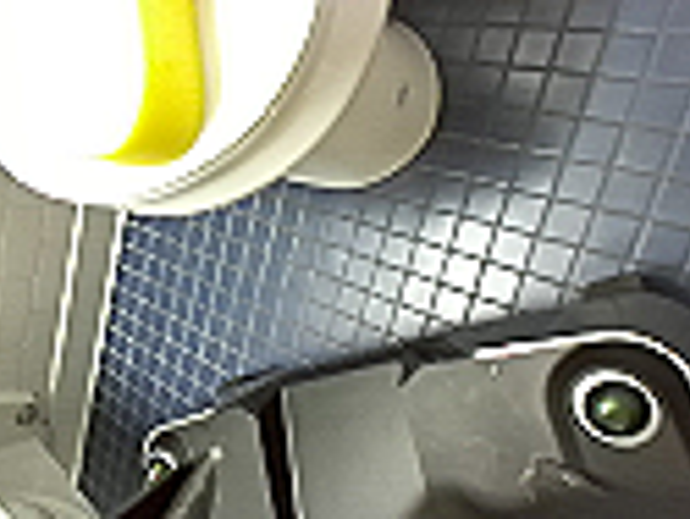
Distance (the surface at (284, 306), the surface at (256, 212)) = 179 millimeters
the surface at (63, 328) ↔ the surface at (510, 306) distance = 926 millimeters
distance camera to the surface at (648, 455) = 379 millimeters
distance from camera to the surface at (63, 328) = 1021 millimeters
